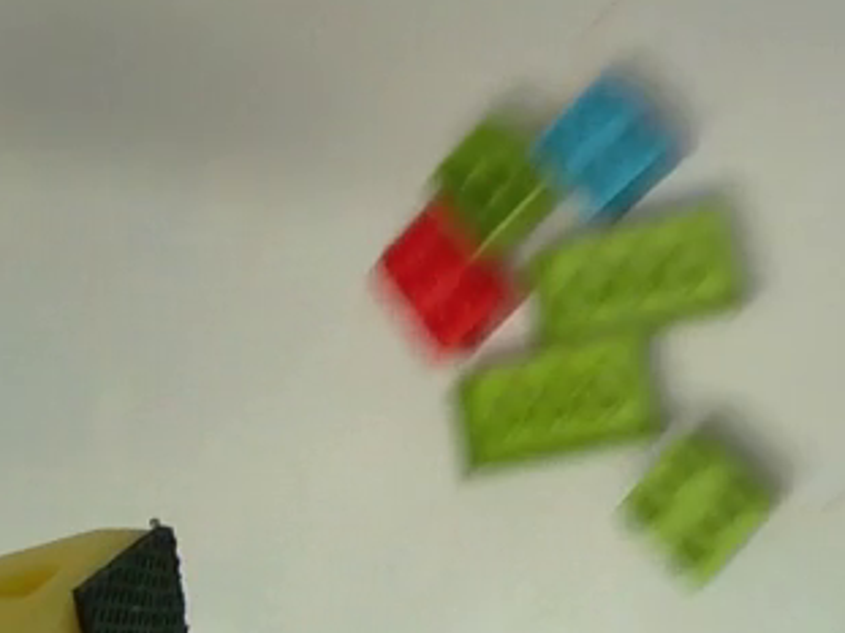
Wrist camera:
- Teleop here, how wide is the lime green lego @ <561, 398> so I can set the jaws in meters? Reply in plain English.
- Approximately 0.032 m.
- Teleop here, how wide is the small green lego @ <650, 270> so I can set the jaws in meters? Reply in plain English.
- Approximately 0.032 m.
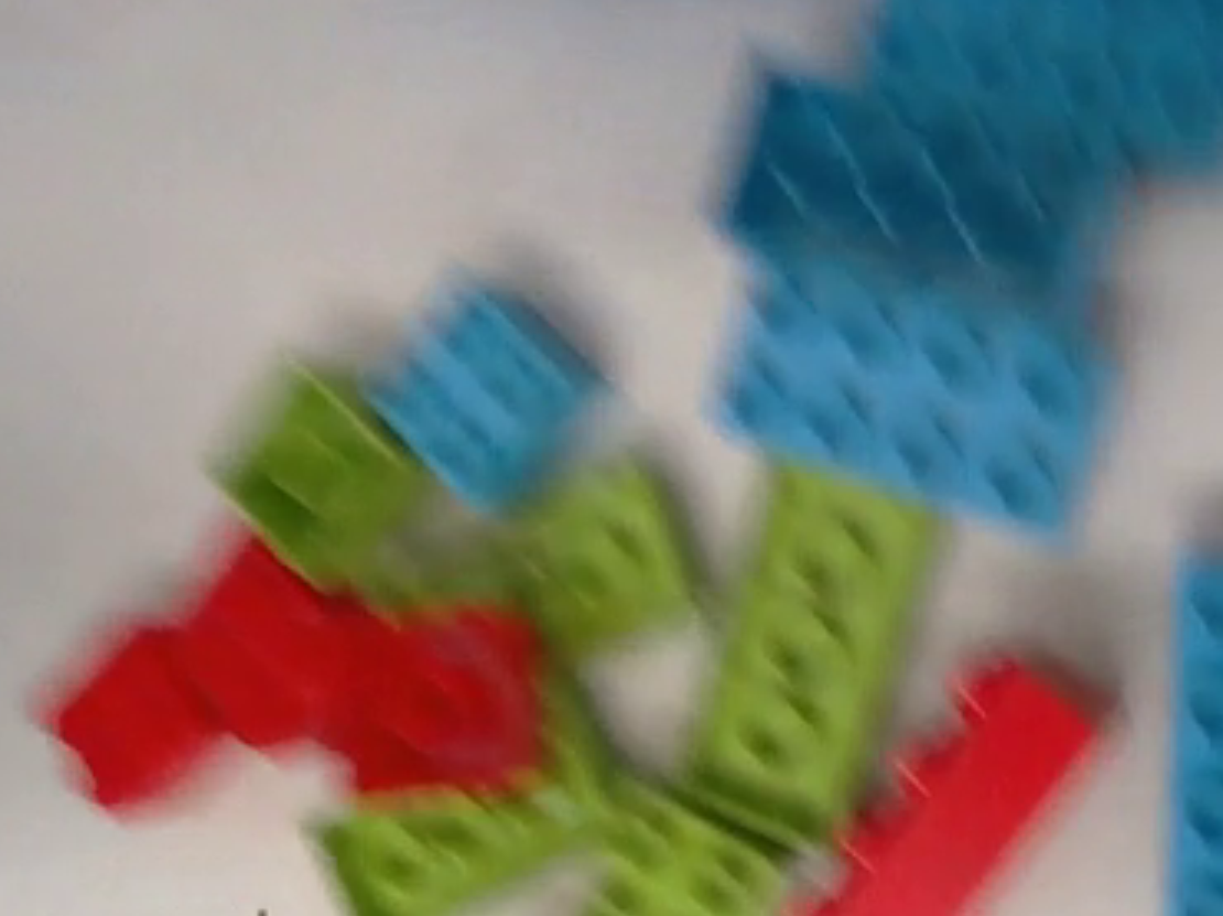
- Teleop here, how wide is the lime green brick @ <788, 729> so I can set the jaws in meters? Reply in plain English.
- Approximately 0.031 m.
